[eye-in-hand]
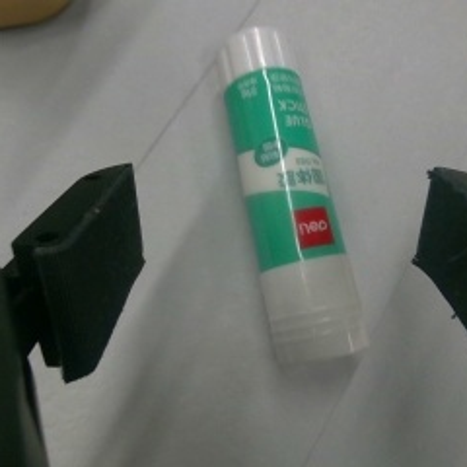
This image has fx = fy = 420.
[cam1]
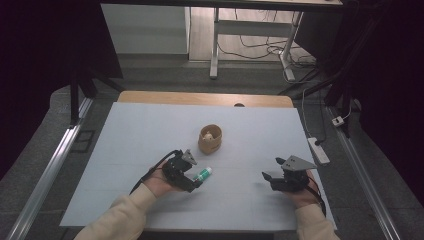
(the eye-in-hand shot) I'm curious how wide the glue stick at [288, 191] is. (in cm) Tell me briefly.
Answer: Width-wise, the glue stick at [288, 191] comes in at 2.3 cm.
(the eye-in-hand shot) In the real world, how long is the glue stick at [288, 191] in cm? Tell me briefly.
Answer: The longest visible dimension of the glue stick at [288, 191] is 9.5 cm.
